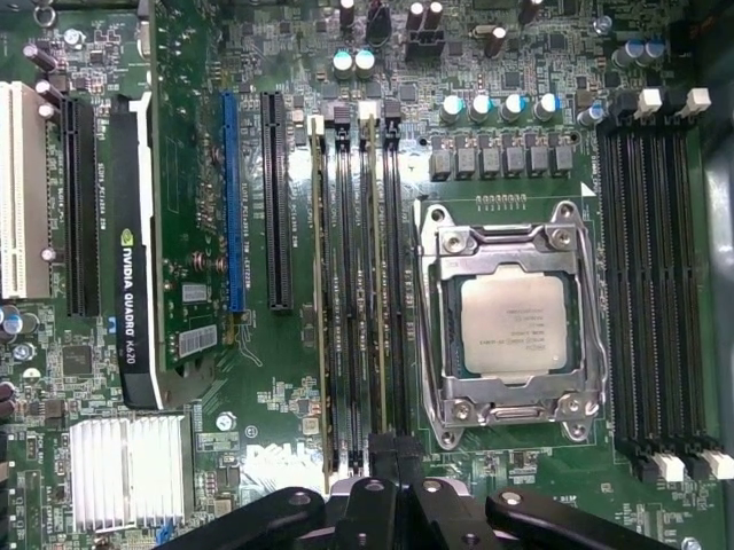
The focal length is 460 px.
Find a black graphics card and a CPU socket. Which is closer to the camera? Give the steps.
Black graphics card: at (132, 229), depth ≈ 12.3 cm
CPU socket: at (513, 324), depth ≈ 18.7 cm
Comparison: 12.3 < 18.7
Closer to the camera: black graphics card
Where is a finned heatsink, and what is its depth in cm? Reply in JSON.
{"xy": [126, 464], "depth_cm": 17.9}
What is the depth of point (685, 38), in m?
0.200
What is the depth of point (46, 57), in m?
0.186
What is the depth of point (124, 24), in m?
0.194
